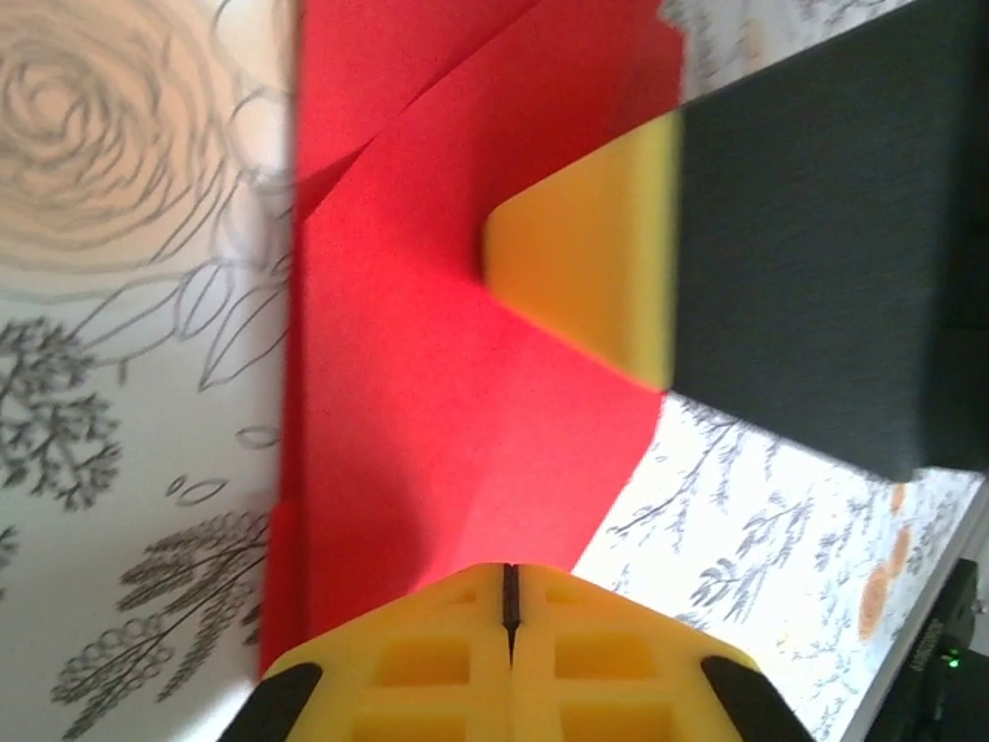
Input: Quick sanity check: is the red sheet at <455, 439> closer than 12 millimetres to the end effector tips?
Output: No.
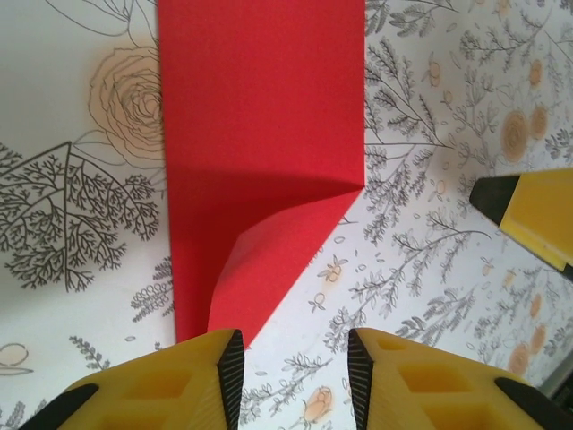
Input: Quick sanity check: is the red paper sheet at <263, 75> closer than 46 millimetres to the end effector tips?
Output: No.
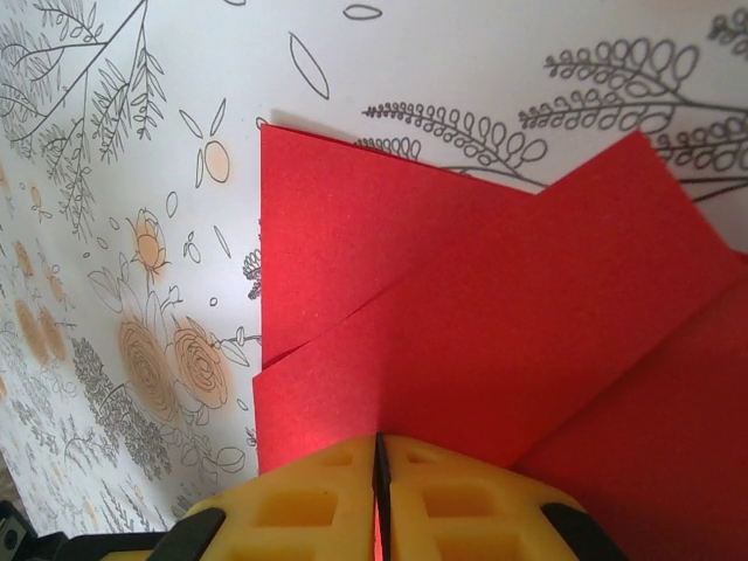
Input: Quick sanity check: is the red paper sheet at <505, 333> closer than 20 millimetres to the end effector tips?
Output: No.
